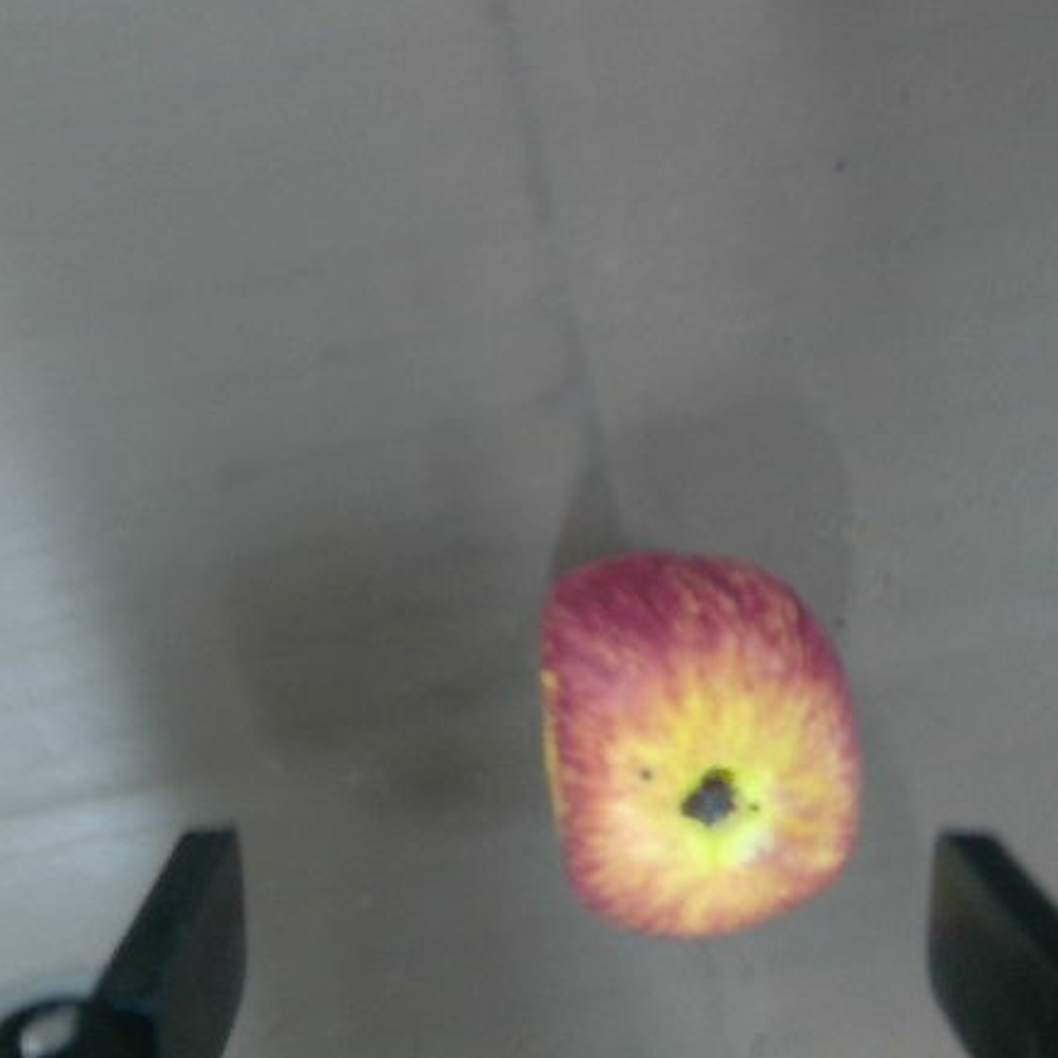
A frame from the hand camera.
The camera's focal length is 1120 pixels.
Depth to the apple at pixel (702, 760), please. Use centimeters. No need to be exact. 20
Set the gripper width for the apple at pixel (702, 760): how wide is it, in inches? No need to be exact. 2
